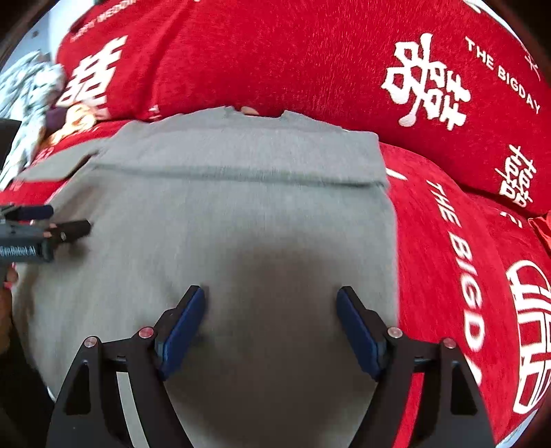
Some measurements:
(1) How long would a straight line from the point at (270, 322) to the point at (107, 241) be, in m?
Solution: approximately 0.142 m
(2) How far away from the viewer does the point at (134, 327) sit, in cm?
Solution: approximately 10.1 cm
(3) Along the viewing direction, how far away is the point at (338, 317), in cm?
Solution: approximately 11.1 cm
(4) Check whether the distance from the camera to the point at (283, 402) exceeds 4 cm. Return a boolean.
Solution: true
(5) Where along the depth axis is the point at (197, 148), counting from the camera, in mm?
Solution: approximately 225 mm
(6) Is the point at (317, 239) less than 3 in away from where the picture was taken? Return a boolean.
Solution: false
